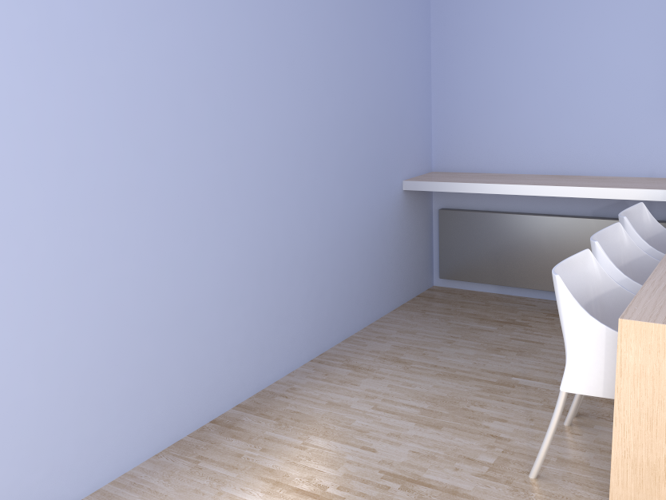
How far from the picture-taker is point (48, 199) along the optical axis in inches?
95.2

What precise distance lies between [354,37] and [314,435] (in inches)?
87.8

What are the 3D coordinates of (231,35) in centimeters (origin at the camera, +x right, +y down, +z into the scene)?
(-45, -95, 314)

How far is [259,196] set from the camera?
3408 mm

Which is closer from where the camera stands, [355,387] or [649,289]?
[649,289]

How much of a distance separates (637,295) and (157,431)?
1.95 m

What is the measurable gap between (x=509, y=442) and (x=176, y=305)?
150 cm

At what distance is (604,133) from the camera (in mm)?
4390

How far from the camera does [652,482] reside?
2323mm

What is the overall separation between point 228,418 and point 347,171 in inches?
62.2

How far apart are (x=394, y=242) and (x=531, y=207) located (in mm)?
936

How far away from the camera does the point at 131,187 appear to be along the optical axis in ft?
8.95

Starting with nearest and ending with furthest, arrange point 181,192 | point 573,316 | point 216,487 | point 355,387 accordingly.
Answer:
point 573,316
point 216,487
point 181,192
point 355,387

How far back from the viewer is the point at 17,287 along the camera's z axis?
7.69ft

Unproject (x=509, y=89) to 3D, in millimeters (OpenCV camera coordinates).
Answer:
(1140, -1038, 4642)

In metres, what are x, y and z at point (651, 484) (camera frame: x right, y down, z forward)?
(1.03, 0.76, 2.33)

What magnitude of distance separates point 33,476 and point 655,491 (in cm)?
210

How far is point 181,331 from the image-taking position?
3.03 meters

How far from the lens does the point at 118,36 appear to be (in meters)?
2.62

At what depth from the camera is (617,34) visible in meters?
4.23

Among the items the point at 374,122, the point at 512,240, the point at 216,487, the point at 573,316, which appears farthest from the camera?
the point at 512,240

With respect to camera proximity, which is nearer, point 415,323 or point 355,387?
point 355,387

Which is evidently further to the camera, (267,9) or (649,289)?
(267,9)
